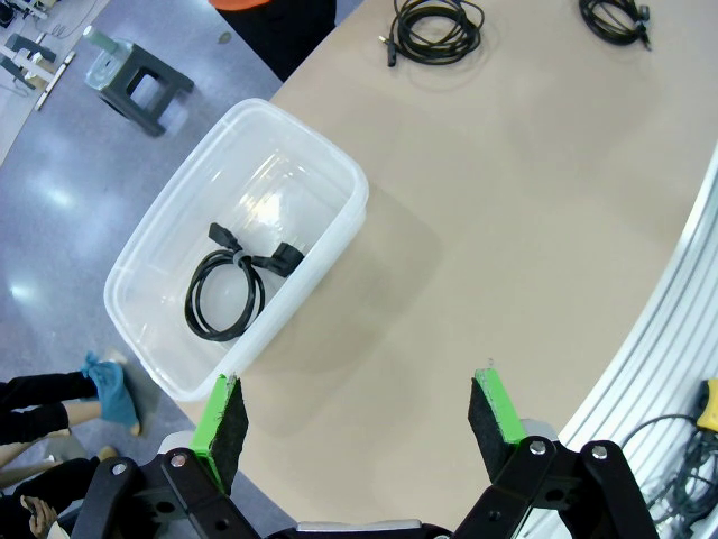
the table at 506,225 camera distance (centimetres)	47.5
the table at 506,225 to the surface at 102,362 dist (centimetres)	186.6
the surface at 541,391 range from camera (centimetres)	43.9
